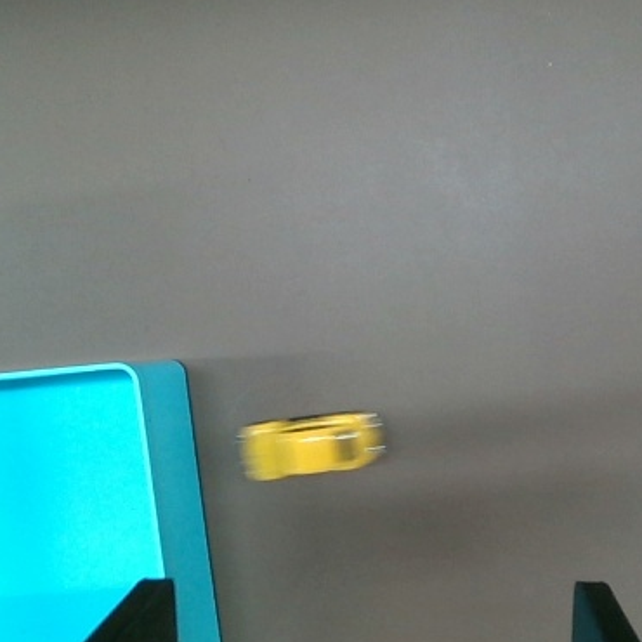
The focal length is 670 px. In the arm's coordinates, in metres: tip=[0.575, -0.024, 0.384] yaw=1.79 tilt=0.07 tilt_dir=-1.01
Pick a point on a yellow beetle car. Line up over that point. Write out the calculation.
Yellow beetle car: pixel (281, 448)
Going straight down, the gripper lands at: (441, 361)
Gap right in the image ≈ -0.118 m
Gap up in the image ≈ -0.057 m
Image right, in the arm's axes = (cos(yaw), sin(yaw)) = (cos(1.79), sin(1.79)) = (-0.217, 0.976)
Image up, in the arm's axes = (-sin(yaw), cos(yaw)) = (-0.976, -0.217)
Move = gap right · image right + gap up · image up = -0.118 · (-0.217, 0.976) + (-0.057) · (-0.976, -0.217) = (0.081, -0.103) m
Target = tip + move = (0.575, -0.024) + (0.081, -0.103) = (0.656, -0.127) m
Distance to move = √(0.081² + (-0.103)²) = 0.131 m
Lined up already (within 0.02 m)? 0.131 ≥ 0.02, so no
